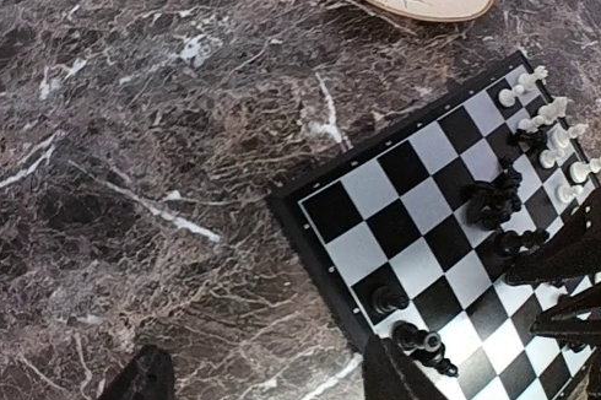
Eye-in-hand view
How far past the fingertips, in the pointing direction, is the black pawn at pixel 385,300? around 0.120 metres
Gripper needs to go left or right to reach the white pawn at pixel 566,193? right
For alignment with the black pawn at pixel 385,300, what lateral step should the arm take? right: 0.076 metres
Left of the end effector or right of it, where's the board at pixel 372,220? right
